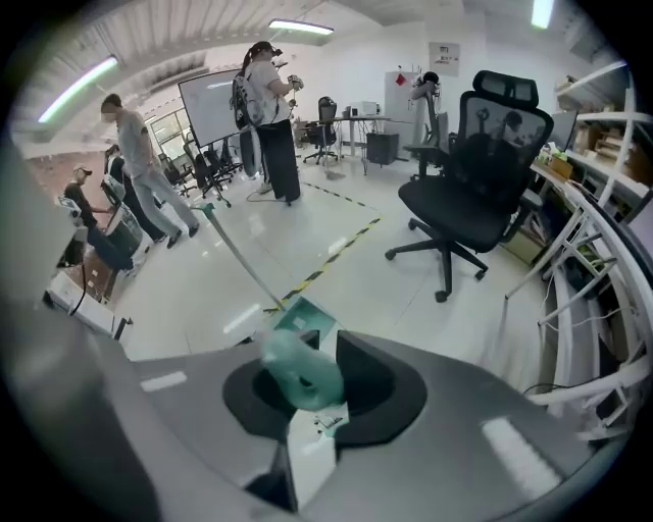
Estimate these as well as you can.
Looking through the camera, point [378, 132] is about 85 inches away.
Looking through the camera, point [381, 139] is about 78 inches away.
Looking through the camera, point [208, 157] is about 75 inches away.
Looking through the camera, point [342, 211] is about 55 inches away.
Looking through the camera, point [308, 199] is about 64 inches away.
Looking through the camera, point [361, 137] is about 115 inches away.
